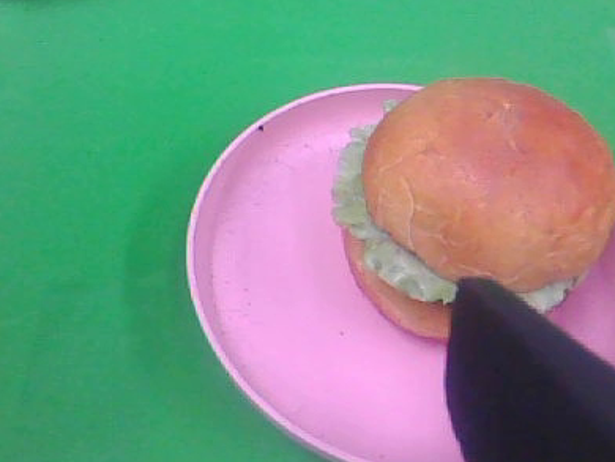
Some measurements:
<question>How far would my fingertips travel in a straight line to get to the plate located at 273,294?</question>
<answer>26.0 centimetres.</answer>
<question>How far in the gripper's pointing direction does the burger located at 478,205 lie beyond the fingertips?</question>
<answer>17.4 centimetres.</answer>
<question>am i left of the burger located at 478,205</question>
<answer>Yes.</answer>
